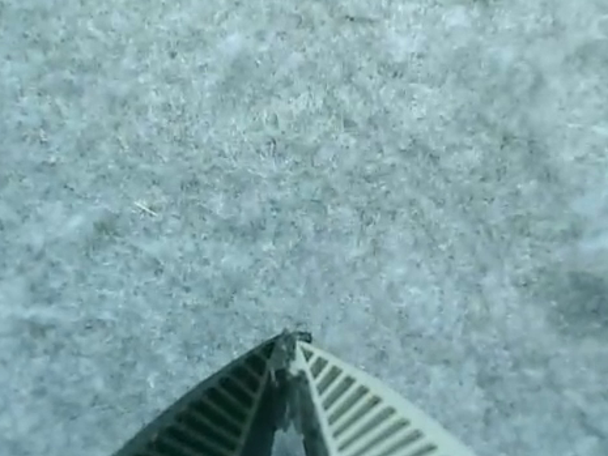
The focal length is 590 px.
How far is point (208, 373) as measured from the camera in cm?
13.9

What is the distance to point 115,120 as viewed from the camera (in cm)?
15.1

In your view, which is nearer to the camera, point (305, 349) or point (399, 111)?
point (305, 349)

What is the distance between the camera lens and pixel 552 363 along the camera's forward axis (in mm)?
132

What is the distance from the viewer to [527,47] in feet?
0.475

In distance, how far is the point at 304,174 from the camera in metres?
0.145

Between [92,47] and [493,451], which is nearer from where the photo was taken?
[493,451]

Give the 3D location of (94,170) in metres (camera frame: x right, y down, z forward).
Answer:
(-0.052, -0.014, 0.150)

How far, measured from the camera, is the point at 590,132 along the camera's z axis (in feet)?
0.459

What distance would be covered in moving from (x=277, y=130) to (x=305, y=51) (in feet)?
0.069

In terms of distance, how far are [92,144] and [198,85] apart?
30 mm

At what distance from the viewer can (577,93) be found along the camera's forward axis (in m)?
0.142

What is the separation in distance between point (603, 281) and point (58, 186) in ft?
0.436

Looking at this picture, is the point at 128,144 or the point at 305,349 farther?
the point at 128,144

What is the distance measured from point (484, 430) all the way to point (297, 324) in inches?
1.94

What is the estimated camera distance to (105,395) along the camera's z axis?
14.0cm

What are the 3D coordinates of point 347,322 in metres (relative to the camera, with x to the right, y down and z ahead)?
(0.010, 0.022, 0.138)

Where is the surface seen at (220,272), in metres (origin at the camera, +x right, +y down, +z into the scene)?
(-0.020, 0.011, 0.142)

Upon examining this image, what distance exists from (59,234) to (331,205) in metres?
0.067

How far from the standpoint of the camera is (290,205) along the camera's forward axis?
144 millimetres

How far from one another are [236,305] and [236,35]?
0.068 metres
